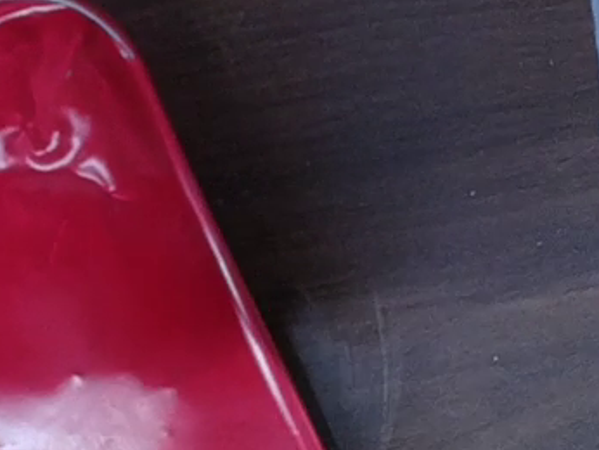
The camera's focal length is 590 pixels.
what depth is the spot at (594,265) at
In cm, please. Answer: 12.5 cm
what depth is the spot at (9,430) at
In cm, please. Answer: 11.7 cm
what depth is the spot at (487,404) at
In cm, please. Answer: 13.1 cm
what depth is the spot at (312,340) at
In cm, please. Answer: 12.0 cm
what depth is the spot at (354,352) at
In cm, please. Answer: 12.2 cm
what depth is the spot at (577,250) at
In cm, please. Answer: 12.3 cm
